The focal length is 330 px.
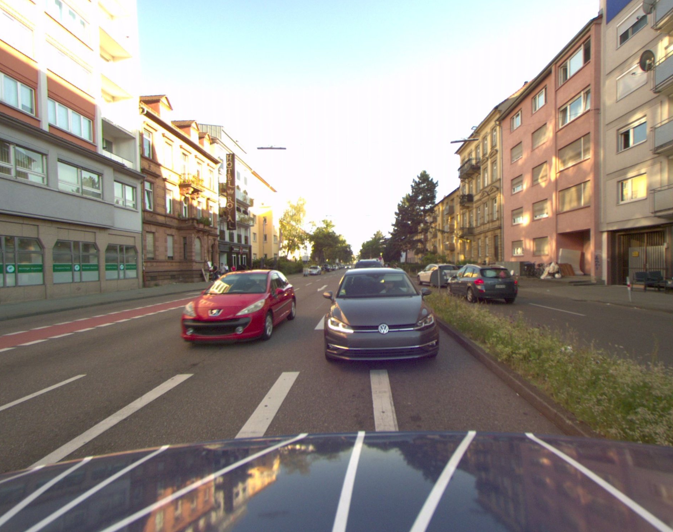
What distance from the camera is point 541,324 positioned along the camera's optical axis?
325 inches

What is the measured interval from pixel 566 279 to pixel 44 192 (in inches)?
1159

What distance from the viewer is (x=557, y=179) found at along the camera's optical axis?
21618 millimetres

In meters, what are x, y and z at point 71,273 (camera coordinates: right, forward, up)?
(-14.22, 18.91, -0.41)

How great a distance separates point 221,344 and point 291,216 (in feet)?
173

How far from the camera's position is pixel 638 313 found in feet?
33.3

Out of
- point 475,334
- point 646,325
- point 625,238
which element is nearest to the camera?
point 475,334

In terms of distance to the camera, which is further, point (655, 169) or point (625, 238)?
point (625, 238)

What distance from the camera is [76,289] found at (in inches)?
753

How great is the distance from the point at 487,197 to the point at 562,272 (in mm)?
15342

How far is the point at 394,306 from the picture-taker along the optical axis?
213 inches

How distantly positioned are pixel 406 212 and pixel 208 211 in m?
27.0

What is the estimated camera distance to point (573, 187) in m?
20.1

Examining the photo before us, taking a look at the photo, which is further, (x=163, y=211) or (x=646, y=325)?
(x=163, y=211)

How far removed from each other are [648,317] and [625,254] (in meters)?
10.7

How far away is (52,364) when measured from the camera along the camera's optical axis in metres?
6.51

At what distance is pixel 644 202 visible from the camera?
15.0 m

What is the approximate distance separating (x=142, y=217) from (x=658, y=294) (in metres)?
30.7

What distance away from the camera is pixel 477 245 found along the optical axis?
38482 millimetres

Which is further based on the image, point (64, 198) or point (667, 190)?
point (64, 198)

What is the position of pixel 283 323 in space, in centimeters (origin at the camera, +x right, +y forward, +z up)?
(-148, 956, -167)

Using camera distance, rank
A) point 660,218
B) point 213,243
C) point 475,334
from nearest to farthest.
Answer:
point 475,334
point 660,218
point 213,243

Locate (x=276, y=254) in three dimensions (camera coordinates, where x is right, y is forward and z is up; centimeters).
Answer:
(-975, 5484, 186)
